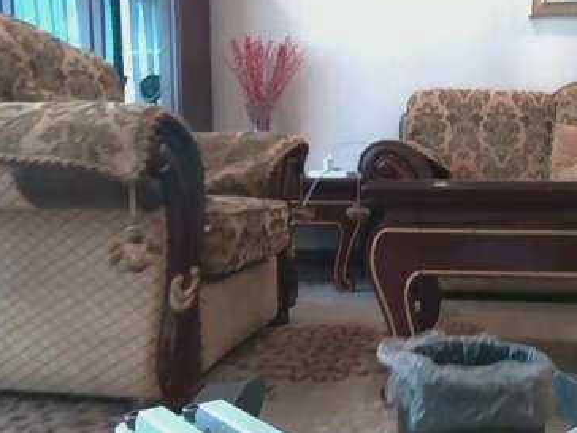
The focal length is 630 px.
The surface at (527,232) and the surface at (454,91) sit about one hundred ninety-seven centimetres from each other.
The camera is separated from the surface at (371,379) by one hundred fifty-five centimetres.
Comparing how far the surface at (165,335) and the surface at (213,30) are from the camera, the farther is the surface at (213,30).
Depth-wise, of the surface at (527,232) and the surface at (454,91), the nearer is the surface at (527,232).
The distance from the surface at (213,30) to the surface at (320,146) is ninety-one centimetres.
The distance between the camera and the surface at (481,18) comes out to three hundred twenty-four centimetres.
The surface at (320,146) appears at a camera distance of three hundred forty-six centimetres.
